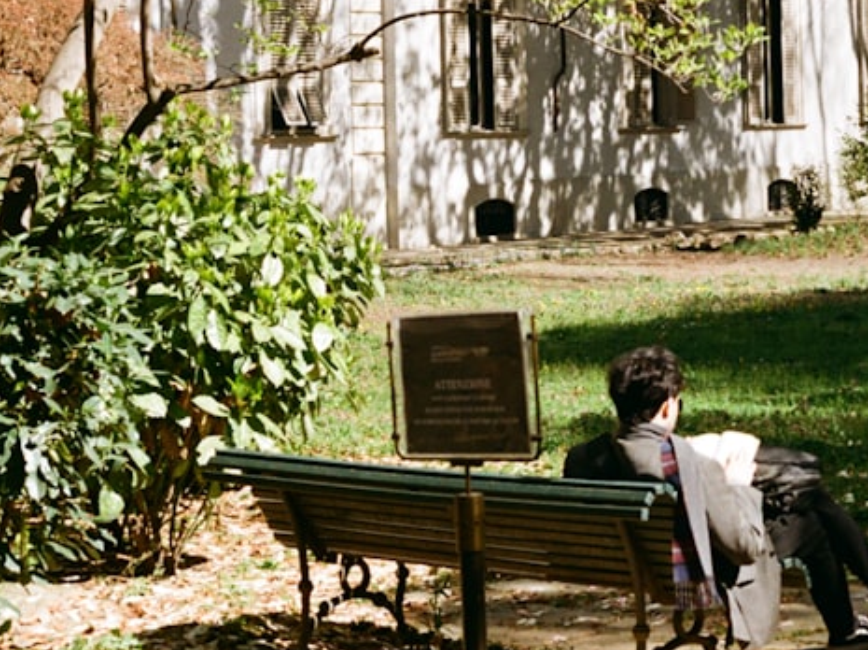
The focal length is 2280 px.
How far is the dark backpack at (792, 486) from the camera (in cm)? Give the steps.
Endpoints: (772, 445), (772, 519)
Real span ≈ 24.3 cm
Span in the image = 519 − 445 = 74 px
Depth = focal length × real span ÷ span in the image = 2280 × 24.3 ÷ 74 = 748.7 cm
